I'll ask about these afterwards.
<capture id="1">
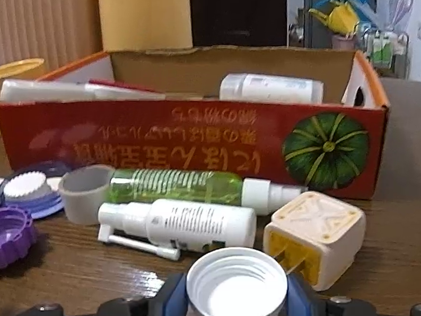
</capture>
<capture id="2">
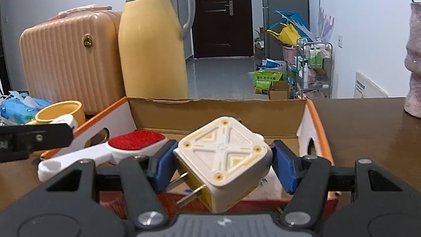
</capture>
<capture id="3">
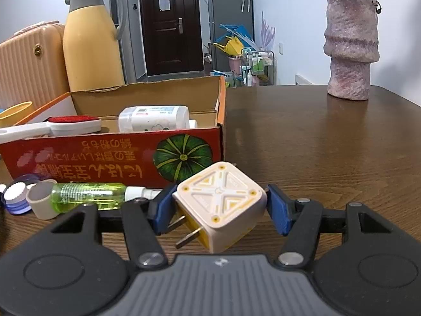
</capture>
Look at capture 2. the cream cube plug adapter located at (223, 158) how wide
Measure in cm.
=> 4.5
